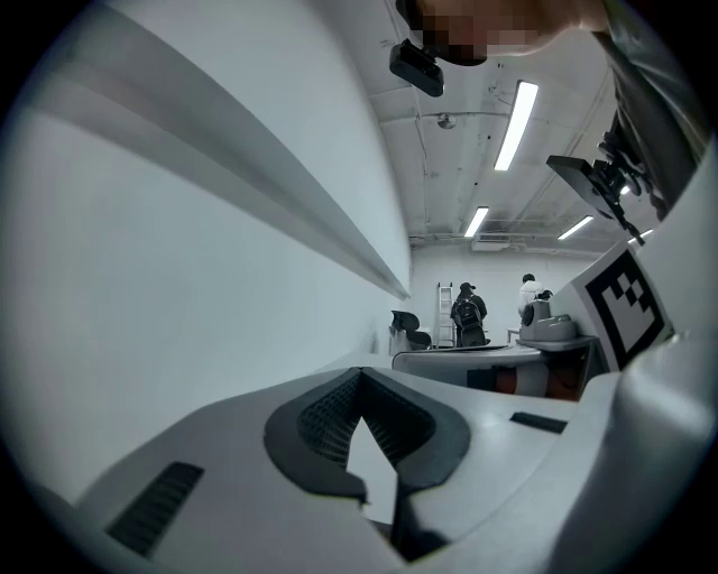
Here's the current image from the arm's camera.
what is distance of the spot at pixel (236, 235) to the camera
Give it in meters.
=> approx. 0.411 m
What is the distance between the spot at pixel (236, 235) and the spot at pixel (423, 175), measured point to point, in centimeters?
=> approx. 287.3 cm
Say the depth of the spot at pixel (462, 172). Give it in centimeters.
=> approx. 225.3 cm
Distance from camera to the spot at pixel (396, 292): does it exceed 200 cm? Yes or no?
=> yes
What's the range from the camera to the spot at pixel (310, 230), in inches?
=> approx. 29.3 in
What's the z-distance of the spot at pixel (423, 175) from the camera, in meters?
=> approx. 2.322 m
